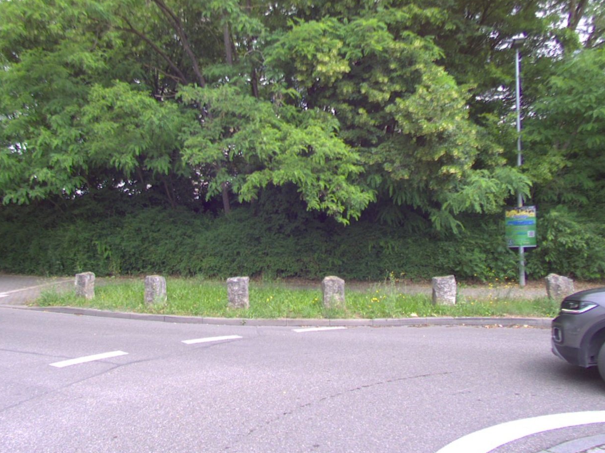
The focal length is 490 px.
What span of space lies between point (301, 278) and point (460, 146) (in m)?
5.80

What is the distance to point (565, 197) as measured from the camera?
13.6 metres

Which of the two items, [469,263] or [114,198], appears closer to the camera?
[469,263]

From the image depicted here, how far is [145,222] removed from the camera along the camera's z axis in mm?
14926

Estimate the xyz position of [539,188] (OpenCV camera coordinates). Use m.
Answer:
(6.20, -0.95, 13.75)

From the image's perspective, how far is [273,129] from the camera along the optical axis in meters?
11.4

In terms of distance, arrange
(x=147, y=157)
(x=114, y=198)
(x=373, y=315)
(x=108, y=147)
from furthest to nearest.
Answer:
(x=114, y=198) → (x=147, y=157) → (x=108, y=147) → (x=373, y=315)

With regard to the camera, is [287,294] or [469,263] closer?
[287,294]

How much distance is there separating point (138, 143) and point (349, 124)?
5.22m

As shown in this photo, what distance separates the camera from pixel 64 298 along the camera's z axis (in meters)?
10.1

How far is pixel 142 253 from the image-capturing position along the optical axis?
48.4 feet

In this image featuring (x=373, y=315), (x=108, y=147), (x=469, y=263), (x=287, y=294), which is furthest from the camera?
(x=469, y=263)

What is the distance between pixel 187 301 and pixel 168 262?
15.6ft

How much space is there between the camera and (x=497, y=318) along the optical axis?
30.6 feet

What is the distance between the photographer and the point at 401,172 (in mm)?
10989

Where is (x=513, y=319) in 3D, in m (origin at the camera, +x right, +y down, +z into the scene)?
(3.74, 1.63, 9.27)

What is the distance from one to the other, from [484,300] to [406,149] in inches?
140

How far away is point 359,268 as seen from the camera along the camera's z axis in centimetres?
1342

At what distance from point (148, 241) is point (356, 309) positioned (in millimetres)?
7779

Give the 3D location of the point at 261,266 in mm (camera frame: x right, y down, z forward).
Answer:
(-1161, 1088, 13930)

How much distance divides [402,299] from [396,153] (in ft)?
10.6

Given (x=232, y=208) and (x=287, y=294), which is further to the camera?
(x=232, y=208)

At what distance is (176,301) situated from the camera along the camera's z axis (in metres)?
10.3
